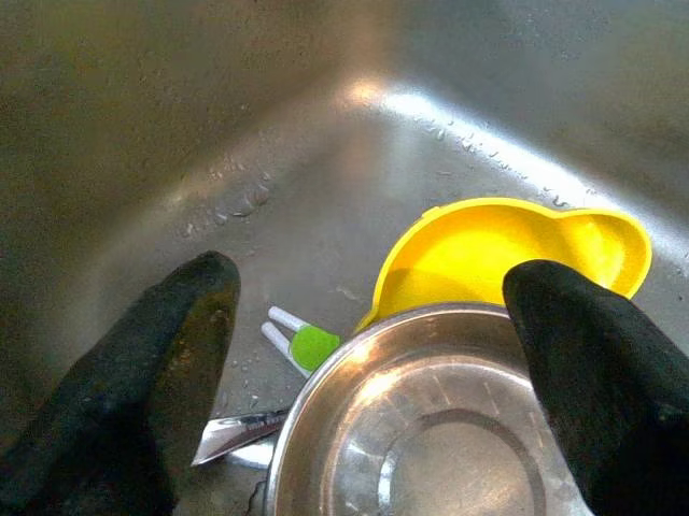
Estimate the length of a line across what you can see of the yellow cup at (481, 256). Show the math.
True span ≈ 12.2 cm
Edge pixels: (381, 268), (648, 236)
Apparent span = sqrt((648 - 381)^2 + (268 - 236)^2) = 269 px
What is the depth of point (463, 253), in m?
0.224
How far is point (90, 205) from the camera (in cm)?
22.7
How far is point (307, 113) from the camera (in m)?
0.307
